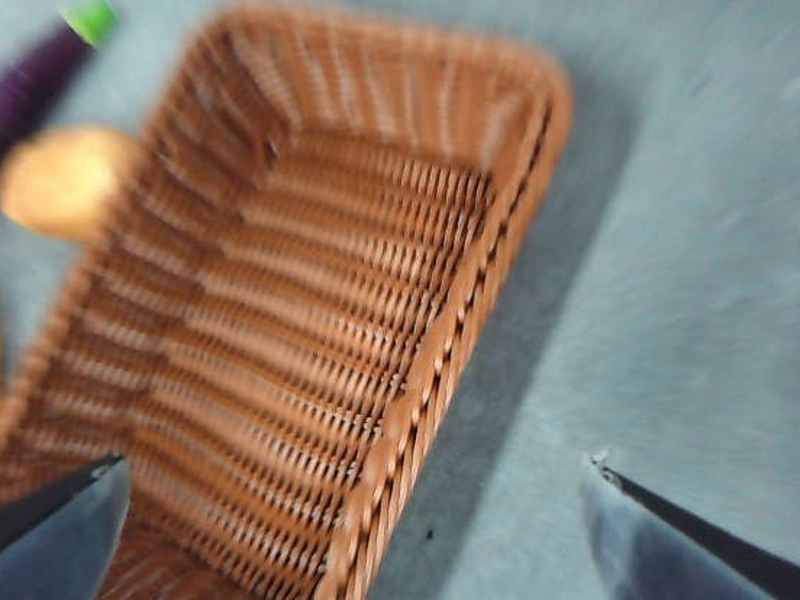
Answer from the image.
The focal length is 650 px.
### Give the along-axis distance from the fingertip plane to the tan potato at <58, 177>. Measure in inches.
9.7 in

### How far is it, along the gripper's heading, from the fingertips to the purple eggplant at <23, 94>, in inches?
12.6 in

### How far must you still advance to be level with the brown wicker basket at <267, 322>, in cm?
20.0 cm

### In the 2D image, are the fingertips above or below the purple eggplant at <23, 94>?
below

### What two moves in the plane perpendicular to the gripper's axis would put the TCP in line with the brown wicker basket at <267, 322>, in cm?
left by 5.1 cm, then down by 3.7 cm

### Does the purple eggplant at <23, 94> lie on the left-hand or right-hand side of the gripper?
left

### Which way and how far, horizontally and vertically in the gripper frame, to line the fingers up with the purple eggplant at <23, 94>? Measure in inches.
left by 8.3 in, then up by 2.8 in

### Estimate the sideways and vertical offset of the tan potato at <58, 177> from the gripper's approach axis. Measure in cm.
left by 16.5 cm, then up by 2.9 cm

